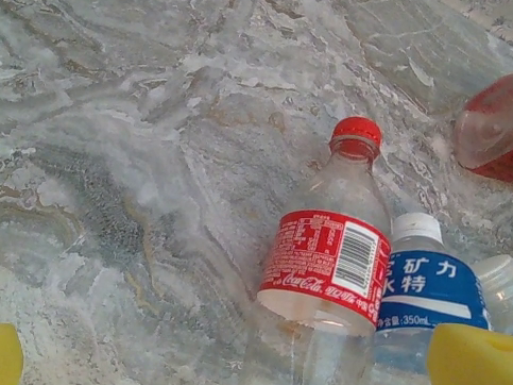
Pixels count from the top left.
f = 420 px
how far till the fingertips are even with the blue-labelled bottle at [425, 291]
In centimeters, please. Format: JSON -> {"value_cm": 10.3}
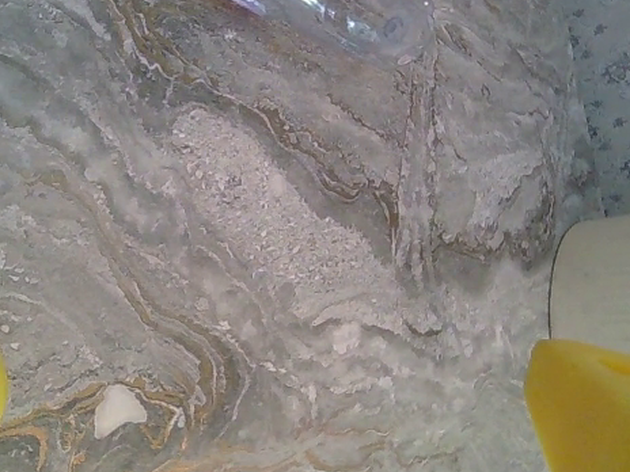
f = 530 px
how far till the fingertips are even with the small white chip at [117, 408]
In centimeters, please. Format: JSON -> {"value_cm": 7.3}
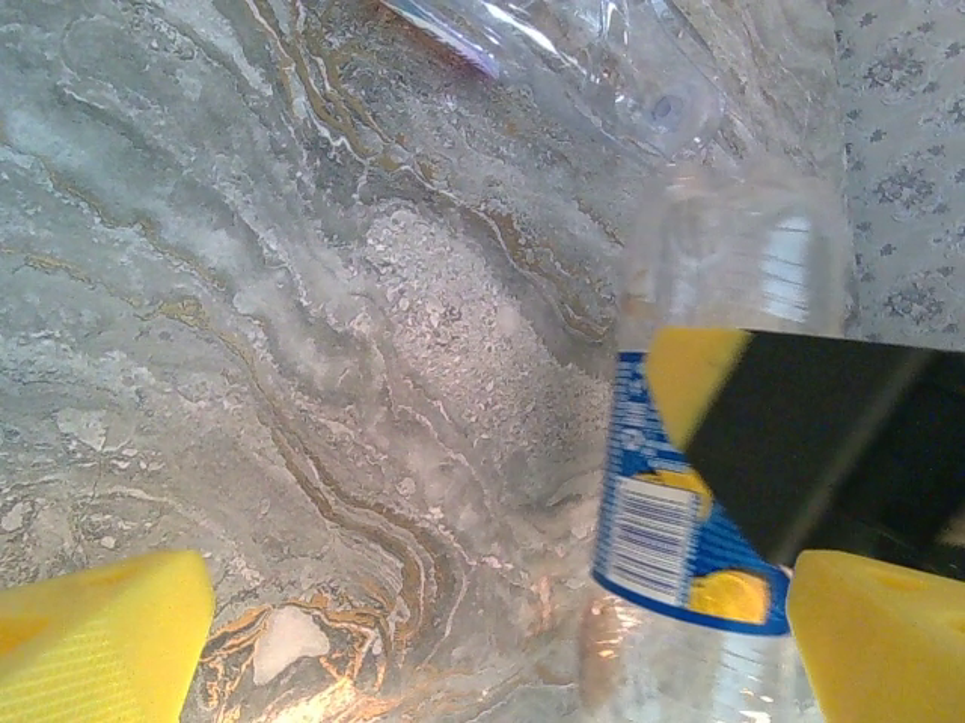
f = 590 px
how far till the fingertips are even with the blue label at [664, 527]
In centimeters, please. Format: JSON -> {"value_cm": 6.7}
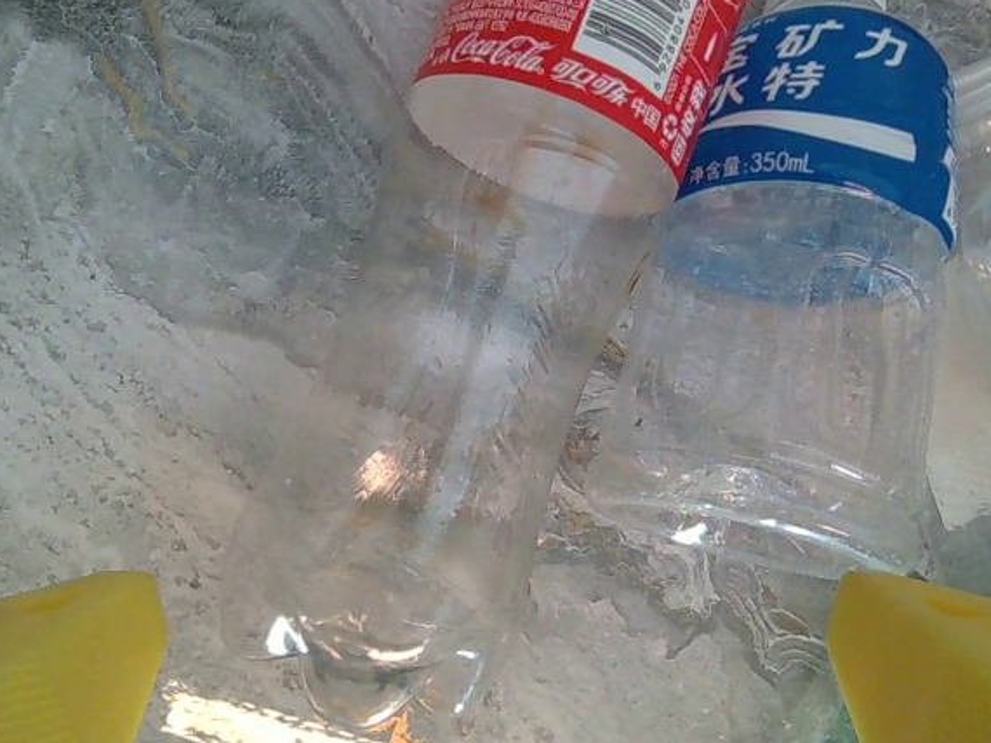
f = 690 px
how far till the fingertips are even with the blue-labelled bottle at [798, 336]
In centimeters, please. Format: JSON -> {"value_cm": 5.3}
